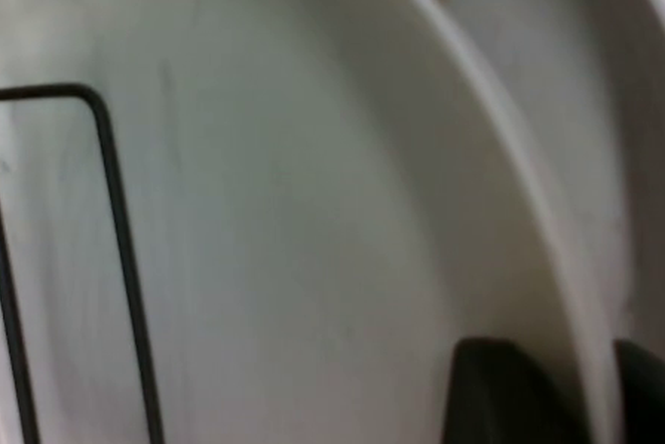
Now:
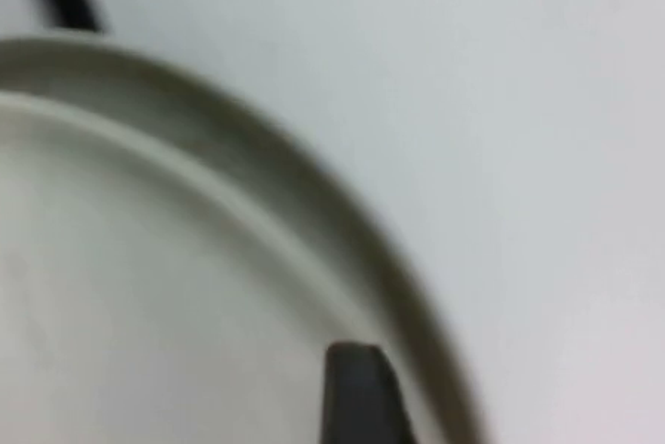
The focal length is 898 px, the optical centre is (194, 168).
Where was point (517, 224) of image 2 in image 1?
out of view
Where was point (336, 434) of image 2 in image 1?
on the gripper
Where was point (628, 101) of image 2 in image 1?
out of view
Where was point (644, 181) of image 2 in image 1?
out of view
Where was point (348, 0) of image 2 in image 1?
out of view
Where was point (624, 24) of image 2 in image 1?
out of view
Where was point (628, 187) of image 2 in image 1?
out of view
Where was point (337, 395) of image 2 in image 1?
on the gripper
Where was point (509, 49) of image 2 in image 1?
out of view
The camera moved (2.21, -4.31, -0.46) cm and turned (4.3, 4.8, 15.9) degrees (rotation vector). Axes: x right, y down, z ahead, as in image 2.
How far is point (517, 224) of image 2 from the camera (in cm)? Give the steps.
Match in image 1: out of view, so can't triangulate
Depth ≈ 22.5 cm
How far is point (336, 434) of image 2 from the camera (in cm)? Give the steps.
Match in image 1: it moves with the camera, so can't triangulate
Depth ≈ 8.9 cm
